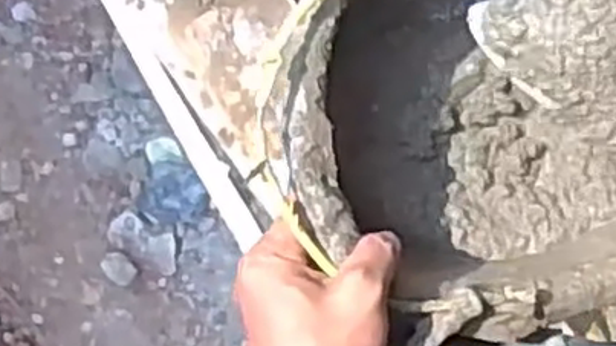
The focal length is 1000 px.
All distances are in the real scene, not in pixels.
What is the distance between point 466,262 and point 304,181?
0.497 feet

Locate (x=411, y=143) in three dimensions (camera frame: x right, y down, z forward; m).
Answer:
(0.066, -0.019, 0.643)

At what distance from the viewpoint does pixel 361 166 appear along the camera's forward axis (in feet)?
2.068

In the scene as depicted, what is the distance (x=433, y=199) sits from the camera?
25.17 inches

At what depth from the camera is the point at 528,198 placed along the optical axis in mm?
647

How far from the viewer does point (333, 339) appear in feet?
1.588

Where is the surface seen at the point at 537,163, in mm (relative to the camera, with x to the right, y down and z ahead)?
(148, -7, 656)

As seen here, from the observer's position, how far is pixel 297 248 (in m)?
0.513

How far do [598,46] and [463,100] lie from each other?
143mm

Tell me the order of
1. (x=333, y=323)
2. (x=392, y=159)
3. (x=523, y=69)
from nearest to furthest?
(x=333, y=323) → (x=523, y=69) → (x=392, y=159)

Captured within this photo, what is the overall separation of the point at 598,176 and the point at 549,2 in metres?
0.155

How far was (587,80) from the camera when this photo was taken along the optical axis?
1.760 feet

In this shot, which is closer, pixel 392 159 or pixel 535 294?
pixel 535 294

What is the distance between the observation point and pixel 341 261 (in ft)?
1.703

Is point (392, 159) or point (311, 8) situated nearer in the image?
point (311, 8)

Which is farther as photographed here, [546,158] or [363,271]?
[546,158]

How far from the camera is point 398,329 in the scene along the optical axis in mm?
539

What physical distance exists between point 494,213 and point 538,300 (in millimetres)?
99

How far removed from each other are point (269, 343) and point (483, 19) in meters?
0.212

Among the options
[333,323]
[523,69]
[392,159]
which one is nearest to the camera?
[333,323]

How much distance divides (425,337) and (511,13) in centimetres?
17.9

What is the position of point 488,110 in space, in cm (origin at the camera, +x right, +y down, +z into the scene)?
(11.9, -4.1, 66.4)

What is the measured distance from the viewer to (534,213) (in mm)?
643
